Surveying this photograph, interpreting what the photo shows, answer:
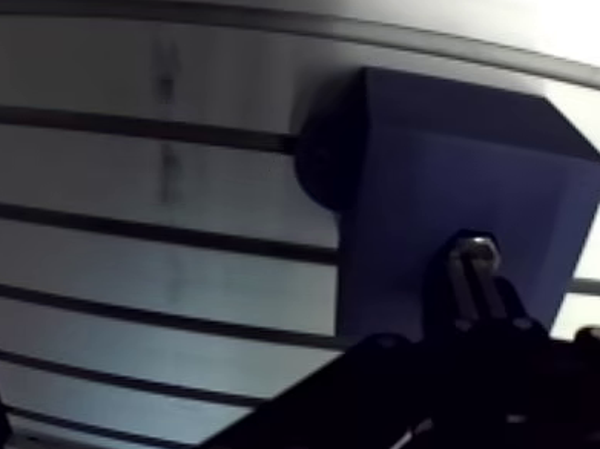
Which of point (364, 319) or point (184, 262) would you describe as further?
point (184, 262)

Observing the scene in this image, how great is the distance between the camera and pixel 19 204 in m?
0.26

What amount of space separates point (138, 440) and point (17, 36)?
0.25 meters

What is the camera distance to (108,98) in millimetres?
233

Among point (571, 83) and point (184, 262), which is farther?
point (184, 262)

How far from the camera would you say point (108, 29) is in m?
0.22

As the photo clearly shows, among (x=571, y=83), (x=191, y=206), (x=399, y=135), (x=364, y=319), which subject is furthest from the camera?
(x=191, y=206)

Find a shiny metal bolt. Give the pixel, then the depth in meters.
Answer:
(471,258), 0.169 meters

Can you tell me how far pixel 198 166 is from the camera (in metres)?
0.24

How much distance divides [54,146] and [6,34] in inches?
2.16

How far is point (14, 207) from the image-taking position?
0.878 ft

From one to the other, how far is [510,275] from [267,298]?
12.8cm

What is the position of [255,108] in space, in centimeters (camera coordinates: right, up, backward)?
(-1.8, 4.6, -23.1)

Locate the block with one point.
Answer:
(436, 178)

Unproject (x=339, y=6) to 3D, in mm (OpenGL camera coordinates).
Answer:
(14, 81, -208)

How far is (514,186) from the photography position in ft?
0.54

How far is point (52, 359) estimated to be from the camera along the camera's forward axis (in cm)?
30.9

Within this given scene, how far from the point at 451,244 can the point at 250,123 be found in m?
0.10

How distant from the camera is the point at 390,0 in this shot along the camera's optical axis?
0.674 ft
